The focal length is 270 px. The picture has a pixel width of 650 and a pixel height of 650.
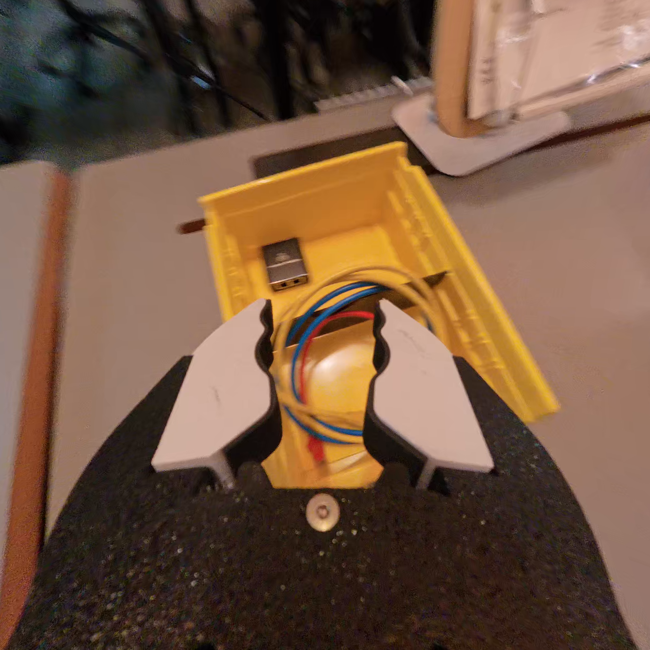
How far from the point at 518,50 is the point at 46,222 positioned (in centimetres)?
58.0

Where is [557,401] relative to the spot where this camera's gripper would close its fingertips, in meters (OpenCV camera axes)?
(0.247, 0.091, 0.146)

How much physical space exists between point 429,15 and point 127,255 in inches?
82.05

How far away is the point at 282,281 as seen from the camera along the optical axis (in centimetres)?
32.1

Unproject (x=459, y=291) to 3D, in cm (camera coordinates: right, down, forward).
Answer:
(12.2, -3.0, 24.7)

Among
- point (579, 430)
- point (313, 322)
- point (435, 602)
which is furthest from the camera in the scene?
point (579, 430)

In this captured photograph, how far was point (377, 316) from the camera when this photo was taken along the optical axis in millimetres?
117

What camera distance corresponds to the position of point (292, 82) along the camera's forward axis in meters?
1.522

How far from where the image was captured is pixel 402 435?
0.067m

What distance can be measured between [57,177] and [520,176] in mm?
674

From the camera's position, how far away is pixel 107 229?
1.278 feet

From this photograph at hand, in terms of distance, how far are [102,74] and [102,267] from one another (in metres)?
2.197

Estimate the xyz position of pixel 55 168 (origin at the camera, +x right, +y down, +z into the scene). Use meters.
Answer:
(-0.399, -0.232, 0.403)

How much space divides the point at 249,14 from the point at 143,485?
2.642m

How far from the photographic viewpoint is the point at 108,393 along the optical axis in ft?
1.024

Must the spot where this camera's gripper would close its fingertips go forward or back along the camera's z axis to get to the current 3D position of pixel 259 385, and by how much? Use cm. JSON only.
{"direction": "back", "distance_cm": 6.4}

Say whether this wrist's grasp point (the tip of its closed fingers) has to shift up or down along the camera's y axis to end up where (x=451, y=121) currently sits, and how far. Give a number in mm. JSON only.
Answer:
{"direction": "up", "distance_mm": 201}

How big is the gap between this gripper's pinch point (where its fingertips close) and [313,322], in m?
0.111

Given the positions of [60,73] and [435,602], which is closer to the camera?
[435,602]

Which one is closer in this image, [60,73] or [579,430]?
[579,430]

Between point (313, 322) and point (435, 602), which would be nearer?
point (435, 602)

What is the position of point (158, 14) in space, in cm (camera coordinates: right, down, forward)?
(-71.4, -133.0, 116.8)

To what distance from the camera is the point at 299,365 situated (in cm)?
29.3

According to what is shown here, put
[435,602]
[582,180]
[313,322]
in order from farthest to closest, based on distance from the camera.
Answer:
[582,180], [313,322], [435,602]

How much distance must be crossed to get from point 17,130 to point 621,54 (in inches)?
99.18

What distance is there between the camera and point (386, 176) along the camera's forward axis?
305 mm

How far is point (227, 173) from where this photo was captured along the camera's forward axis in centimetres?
41.5
